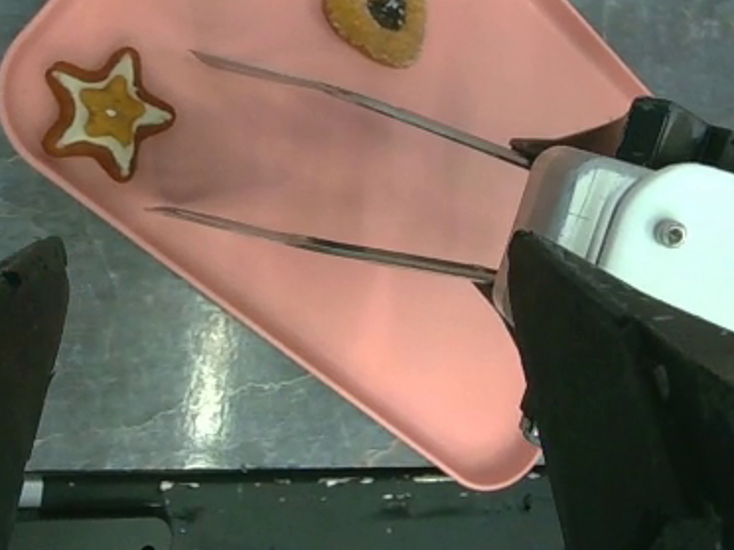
Q: If a crop mistakenly cut the flower cookie at (x=111, y=113) out of the photo, which half was removed, left or right?
A: left
Q: Splitting the image down the middle and listing items per half, on which half's list, left or right, does the flower cookie at (x=111, y=113) not appear?
A: right
Q: Cutting away the image from the top down, is the flower cookie at (x=111, y=113) gone before the heart cookie at (x=373, y=4)?
A: no
